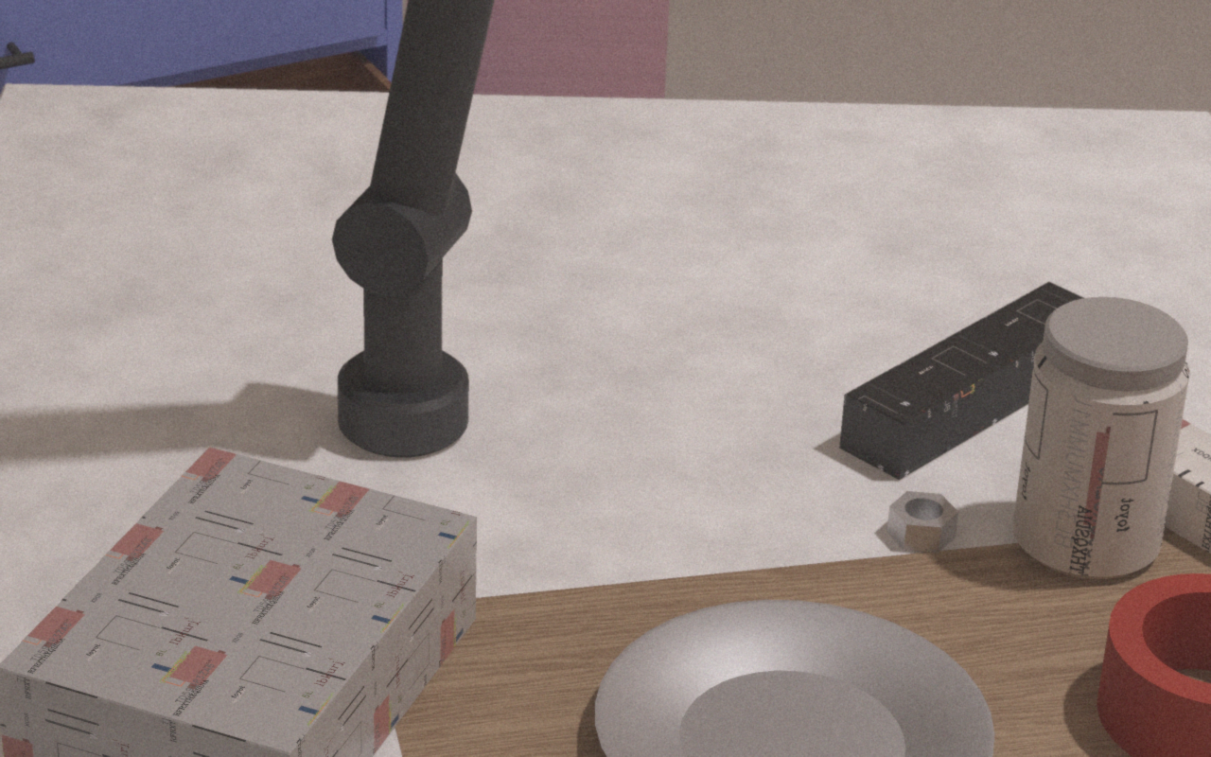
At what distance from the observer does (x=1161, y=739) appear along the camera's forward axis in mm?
1394

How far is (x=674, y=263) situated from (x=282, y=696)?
22.17 inches

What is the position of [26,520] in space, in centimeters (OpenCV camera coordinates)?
(-30.8, 7.6, 154.9)

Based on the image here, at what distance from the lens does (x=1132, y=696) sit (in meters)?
1.398

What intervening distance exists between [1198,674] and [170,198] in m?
0.744

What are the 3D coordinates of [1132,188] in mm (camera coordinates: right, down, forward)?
(347, -125, 1914)

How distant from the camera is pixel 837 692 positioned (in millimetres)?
1441

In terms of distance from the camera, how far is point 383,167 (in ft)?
5.042

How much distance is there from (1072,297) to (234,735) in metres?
0.640

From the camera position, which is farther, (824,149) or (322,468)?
(824,149)

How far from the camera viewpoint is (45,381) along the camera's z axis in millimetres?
1667

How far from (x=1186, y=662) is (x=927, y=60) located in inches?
103.71

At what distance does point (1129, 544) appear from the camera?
1.521m

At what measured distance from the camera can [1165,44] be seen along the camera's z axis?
13.472 feet

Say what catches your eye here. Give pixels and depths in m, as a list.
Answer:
- nut (922, 521): 1.547 m
- jar (1101, 437): 1.484 m

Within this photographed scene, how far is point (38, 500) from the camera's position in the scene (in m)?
1.566

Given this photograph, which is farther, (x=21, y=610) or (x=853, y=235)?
(x=853, y=235)

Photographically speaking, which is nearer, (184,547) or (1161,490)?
(184,547)
